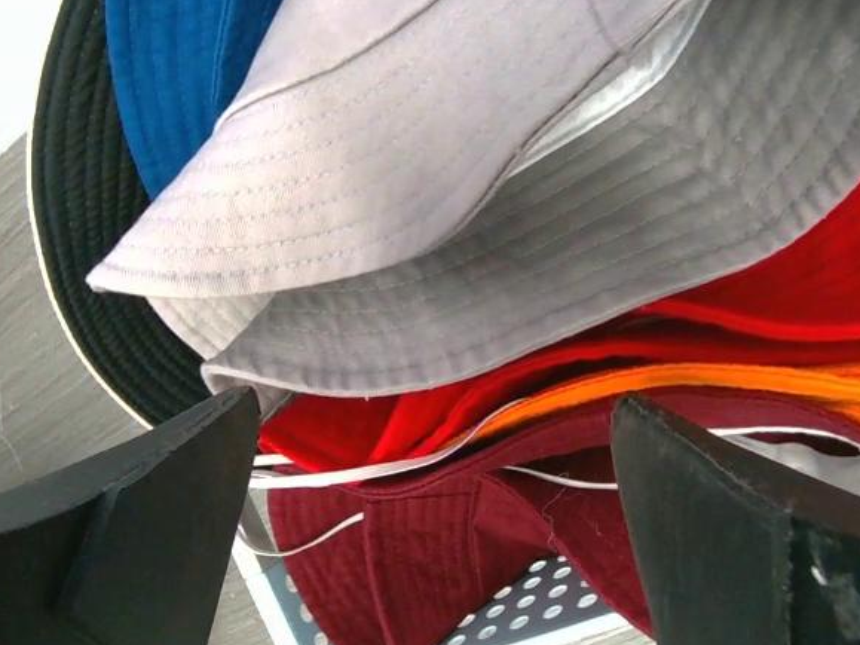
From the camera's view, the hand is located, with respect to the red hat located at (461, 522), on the left.
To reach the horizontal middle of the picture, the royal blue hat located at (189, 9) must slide right.
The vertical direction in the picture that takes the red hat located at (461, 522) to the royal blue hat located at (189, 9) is up.
